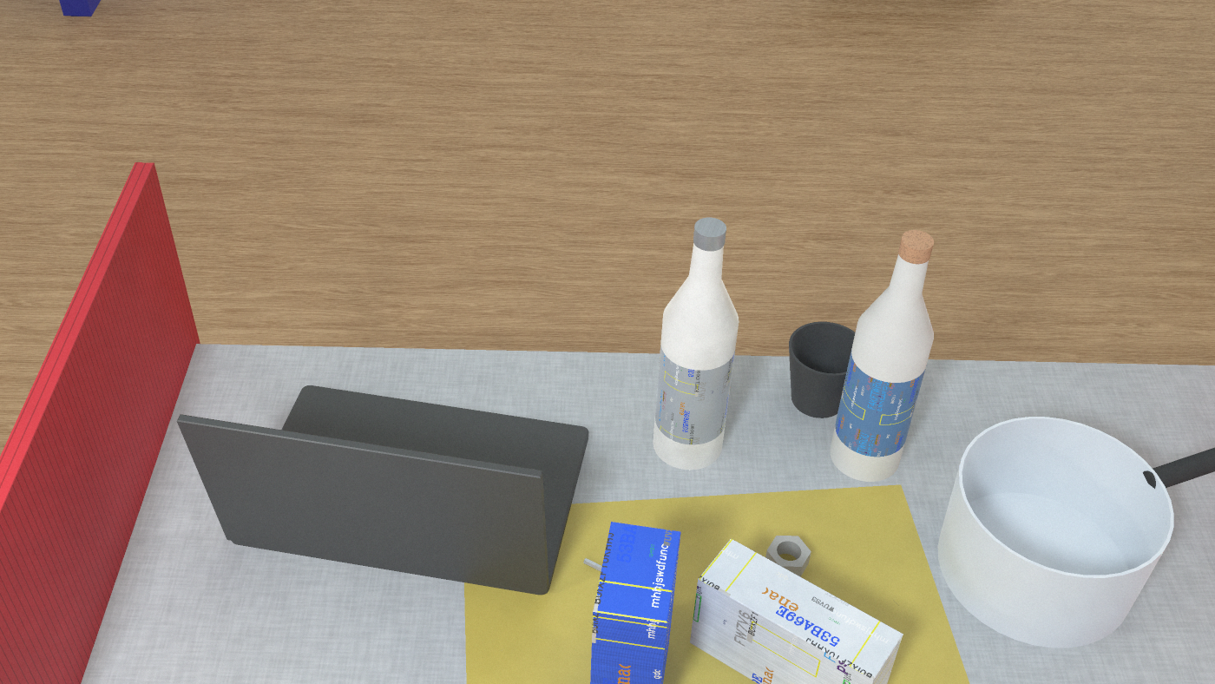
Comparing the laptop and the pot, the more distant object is the pot.
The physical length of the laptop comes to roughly thirty-eight centimetres.
